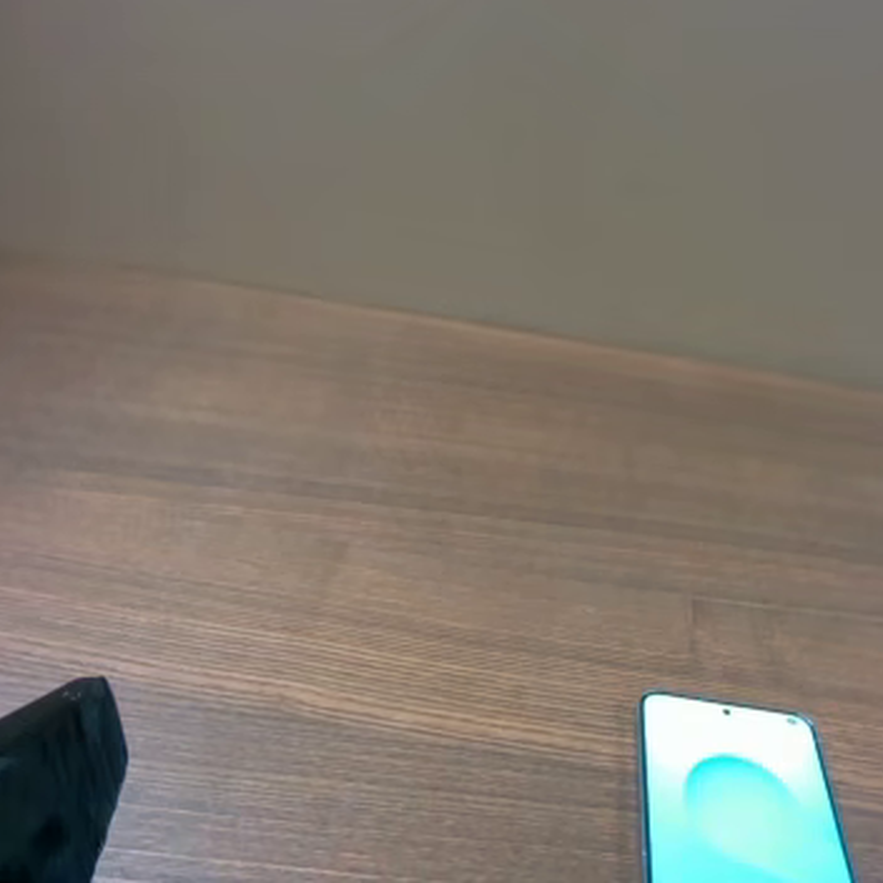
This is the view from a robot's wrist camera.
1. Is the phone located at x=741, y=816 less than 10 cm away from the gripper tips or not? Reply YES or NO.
NO
